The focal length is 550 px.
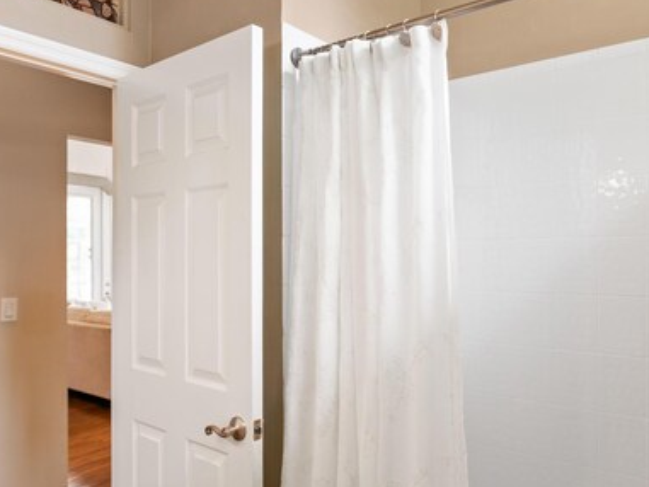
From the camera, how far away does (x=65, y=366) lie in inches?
123

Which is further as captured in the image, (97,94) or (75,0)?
(97,94)

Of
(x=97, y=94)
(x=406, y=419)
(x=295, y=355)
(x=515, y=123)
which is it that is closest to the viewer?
(x=406, y=419)

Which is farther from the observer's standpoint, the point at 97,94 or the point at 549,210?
the point at 97,94

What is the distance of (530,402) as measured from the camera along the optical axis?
5.98ft

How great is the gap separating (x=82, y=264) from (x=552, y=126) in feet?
24.7

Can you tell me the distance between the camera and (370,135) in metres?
1.43

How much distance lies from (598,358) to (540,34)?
1117 millimetres

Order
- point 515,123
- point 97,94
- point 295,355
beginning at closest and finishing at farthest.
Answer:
point 295,355, point 515,123, point 97,94

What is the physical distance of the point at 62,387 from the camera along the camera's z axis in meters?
3.09

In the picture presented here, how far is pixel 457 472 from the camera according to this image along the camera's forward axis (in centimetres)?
129

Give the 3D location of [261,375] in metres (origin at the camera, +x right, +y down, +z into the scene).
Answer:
(-0.16, 0.35, 1.51)

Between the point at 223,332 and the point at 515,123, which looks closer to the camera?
the point at 223,332

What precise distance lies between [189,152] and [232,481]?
3.12 ft

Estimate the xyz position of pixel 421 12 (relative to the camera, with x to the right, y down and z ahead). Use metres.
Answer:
(0.40, -0.94, 2.17)

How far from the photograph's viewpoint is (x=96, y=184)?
7.95m

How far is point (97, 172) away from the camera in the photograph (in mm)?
7613

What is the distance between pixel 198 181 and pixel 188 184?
57mm

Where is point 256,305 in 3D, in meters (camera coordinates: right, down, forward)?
(-0.17, 0.16, 1.48)

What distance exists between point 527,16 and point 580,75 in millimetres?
321

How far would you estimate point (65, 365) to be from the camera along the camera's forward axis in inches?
123

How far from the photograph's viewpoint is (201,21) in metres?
1.91

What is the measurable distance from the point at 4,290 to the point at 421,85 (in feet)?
8.12
